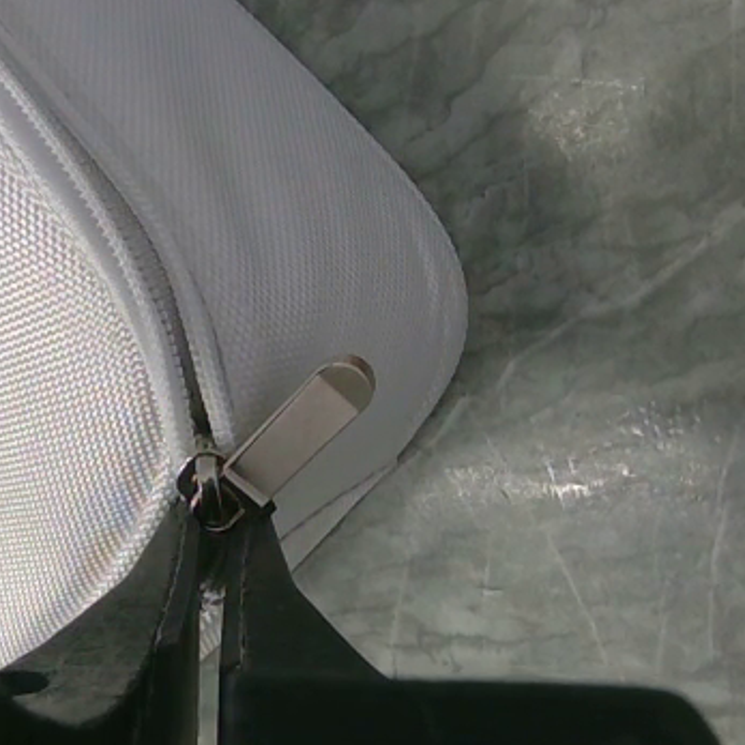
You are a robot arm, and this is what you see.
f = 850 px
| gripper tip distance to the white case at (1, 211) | 0.064 m |
